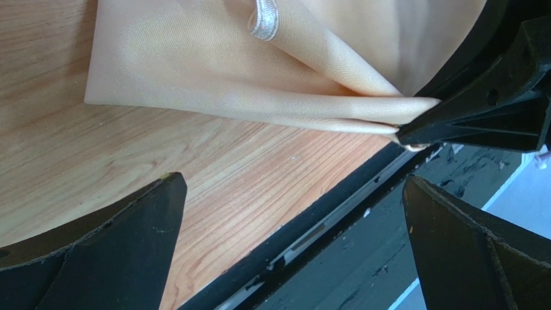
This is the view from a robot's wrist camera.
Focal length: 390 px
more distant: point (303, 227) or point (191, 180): point (303, 227)
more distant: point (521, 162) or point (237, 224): point (521, 162)
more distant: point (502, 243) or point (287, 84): point (287, 84)
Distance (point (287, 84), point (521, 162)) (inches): 13.9
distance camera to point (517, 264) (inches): 2.8
